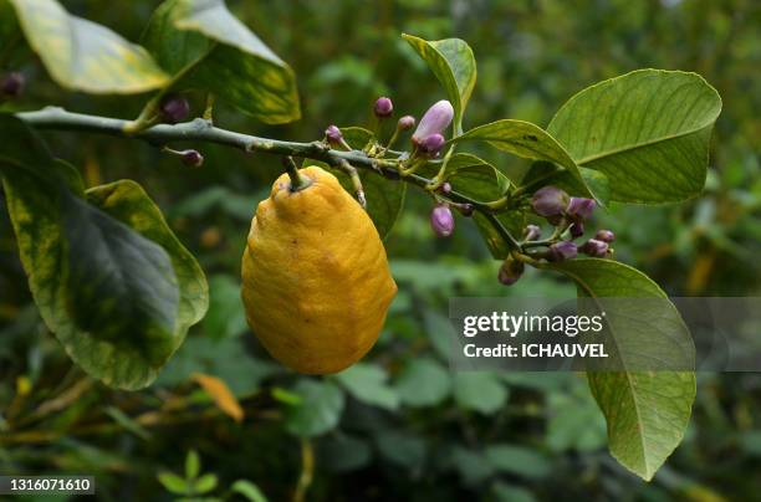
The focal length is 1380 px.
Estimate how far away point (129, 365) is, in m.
0.521
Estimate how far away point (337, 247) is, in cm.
57.0
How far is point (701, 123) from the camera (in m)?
0.572
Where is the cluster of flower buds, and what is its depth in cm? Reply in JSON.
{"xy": [570, 219], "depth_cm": 58.3}
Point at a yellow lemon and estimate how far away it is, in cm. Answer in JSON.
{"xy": [315, 276], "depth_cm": 56.6}
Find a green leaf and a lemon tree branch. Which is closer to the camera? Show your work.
Green leaf: pixel (637, 393), depth ≈ 58.8 cm
Lemon tree branch: pixel (248, 144), depth ≈ 53.0 cm
Compare the depths: 53.0 < 58.8
Closer to the camera: lemon tree branch
